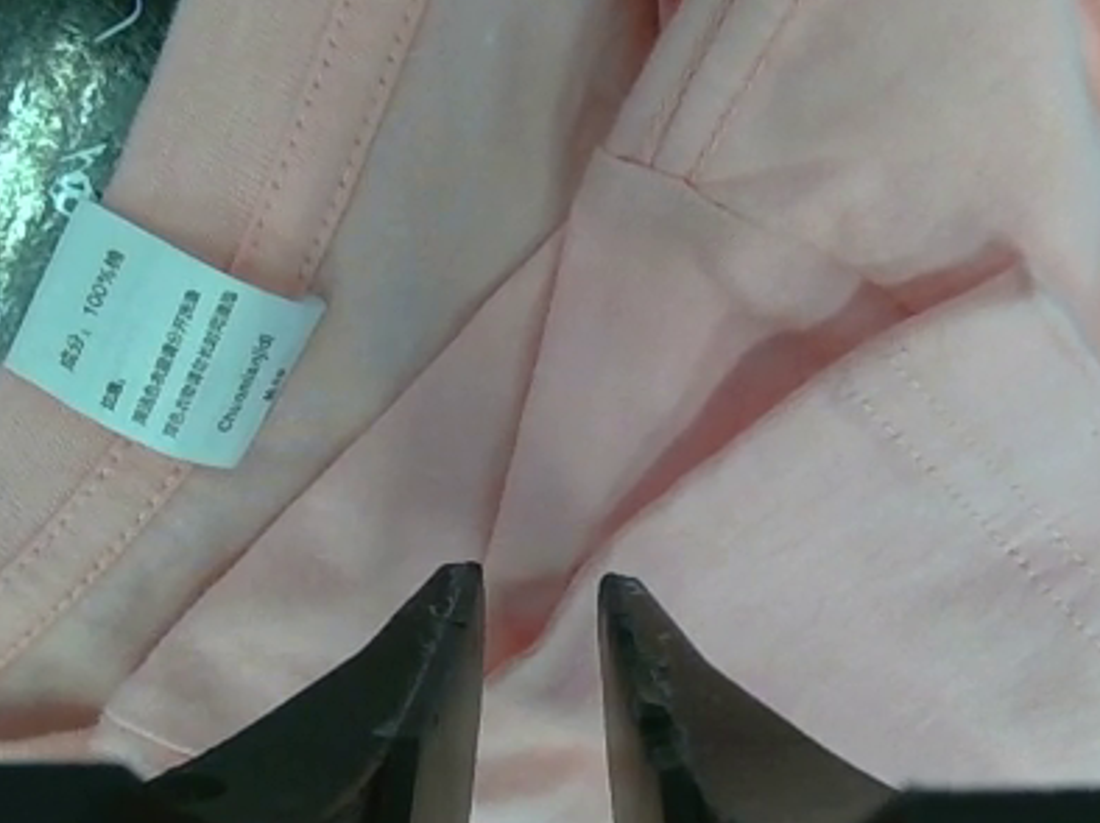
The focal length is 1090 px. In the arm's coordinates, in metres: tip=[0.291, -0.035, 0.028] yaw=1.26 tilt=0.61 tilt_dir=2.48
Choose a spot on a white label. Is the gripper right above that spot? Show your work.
White label: at (166, 336)
Spot straight below the gripper: (527, 585)
Gap right in the picture ≈ -0.046 m
Gap up in the picture ≈ 0.037 m
Picture right, in the arm's axes = (cos(yaw), sin(yaw)) = (cos(1.26), sin(1.26)) = (0.306, 0.952)
Picture up, in the arm's axes = (-sin(yaw), cos(yaw)) = (-0.952, 0.306)
Move = gap right × picture right + gap up × picture up = -0.046 × (0.306, 0.952) + 0.037 × (-0.952, 0.306) = (-0.049, -0.032) m
Target = tip + move = (0.291, -0.035) + (-0.049, -0.032) = (0.242, -0.067) m
Length of the move = √((-0.049)² + (-0.032)²) = 0.059 m
Lined up (within 0.02 m)? 0.059 ≥ 0.02, so no
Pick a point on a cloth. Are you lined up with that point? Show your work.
Cloth: at (914, 403)
Spot straight below the gripper: (527, 585)
Gap right in the picture ≈ 0.051 m
Gap up in the picture ≈ 0.028 m
Picture right, in the arm's axes = (cos(yaw), sin(yaw)) = (cos(1.26), sin(1.26)) = (0.306, 0.952)
Picture up, in the arm's axes = (-sin(yaw), cos(yaw)) = (-0.952, 0.306)
Move = gap right × picture right + gap up × picture up = 0.051 × (0.306, 0.952) + 0.028 × (-0.952, 0.306) = (-0.011, 0.057) m
Target = tip + move = (0.291, -0.035) + (-0.011, 0.057) = (0.280, 0.022) m
Length of the move = √((-0.011)² + 0.057²) = 0.058 m
Lined up (within 0.02 m)? 0.058 ≥ 0.02, so no
